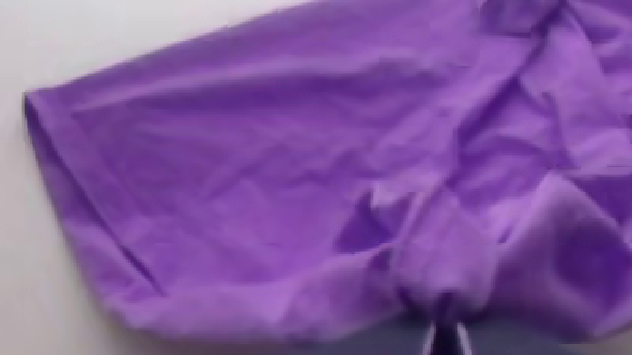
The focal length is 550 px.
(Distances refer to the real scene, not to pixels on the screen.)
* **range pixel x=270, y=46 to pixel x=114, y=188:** 0.161 meters
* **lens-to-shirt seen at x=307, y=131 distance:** 0.387 meters
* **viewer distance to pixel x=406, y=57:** 0.428 meters
